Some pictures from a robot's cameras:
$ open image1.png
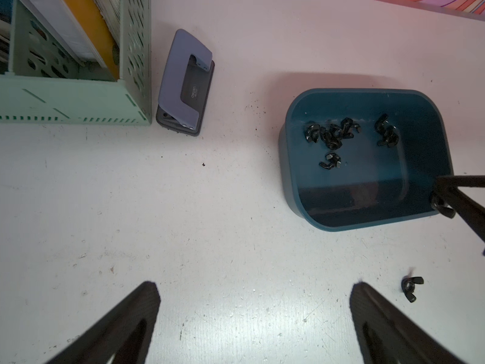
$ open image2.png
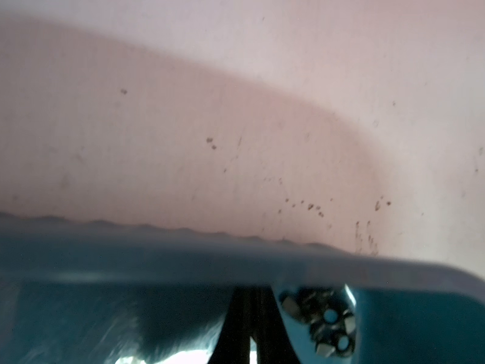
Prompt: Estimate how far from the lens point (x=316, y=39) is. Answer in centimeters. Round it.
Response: 11 centimeters

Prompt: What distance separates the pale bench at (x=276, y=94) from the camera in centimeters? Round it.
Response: 11 centimeters

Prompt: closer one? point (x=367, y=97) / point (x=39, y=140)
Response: point (x=39, y=140)

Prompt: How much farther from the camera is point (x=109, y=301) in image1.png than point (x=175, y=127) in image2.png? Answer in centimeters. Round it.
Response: 15 centimeters

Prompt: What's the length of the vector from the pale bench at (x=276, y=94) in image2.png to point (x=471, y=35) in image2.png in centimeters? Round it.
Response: 17 centimeters

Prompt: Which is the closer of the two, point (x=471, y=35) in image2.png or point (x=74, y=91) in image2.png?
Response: point (x=74, y=91) in image2.png

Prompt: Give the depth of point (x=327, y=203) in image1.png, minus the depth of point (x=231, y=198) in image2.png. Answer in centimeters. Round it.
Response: 20 centimeters

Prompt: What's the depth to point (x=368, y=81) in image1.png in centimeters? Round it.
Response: 34 centimeters

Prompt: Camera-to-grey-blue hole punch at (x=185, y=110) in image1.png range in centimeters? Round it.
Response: 25 centimeters

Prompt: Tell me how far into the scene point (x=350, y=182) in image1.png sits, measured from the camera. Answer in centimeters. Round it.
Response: 31 centimeters

